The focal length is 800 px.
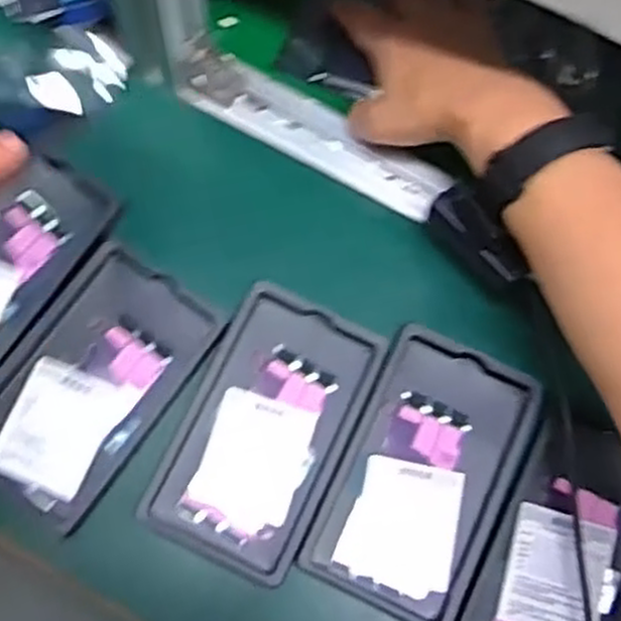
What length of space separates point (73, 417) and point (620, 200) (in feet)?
1.06

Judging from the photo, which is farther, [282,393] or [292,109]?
[292,109]

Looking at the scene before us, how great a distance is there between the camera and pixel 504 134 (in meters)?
0.44

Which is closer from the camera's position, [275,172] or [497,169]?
[497,169]

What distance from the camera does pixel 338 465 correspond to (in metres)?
0.47

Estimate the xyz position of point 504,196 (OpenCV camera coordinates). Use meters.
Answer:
(0.105, -0.062, 0.438)

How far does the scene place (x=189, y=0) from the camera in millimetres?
479

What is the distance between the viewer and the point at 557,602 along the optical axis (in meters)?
0.46

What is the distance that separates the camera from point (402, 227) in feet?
1.75

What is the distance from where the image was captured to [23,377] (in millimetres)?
472

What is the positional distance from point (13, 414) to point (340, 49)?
1.049ft

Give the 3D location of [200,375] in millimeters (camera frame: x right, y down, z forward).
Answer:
(-67, 39, 479)

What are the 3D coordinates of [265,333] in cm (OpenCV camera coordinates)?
(-2.8, 1.4, 48.9)

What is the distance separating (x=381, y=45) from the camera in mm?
494

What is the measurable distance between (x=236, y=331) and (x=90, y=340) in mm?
90

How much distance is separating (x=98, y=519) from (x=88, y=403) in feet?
0.23

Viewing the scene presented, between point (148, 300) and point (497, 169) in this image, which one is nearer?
point (497, 169)

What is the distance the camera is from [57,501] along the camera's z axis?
1.474 ft

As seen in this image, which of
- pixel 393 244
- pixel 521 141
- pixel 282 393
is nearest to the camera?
pixel 521 141

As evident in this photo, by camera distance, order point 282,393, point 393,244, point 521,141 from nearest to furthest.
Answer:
point 521,141, point 282,393, point 393,244

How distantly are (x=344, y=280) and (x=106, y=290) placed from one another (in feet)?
0.52

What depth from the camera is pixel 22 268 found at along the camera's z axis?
1.617ft

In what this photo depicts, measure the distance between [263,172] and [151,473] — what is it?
21.5 centimetres
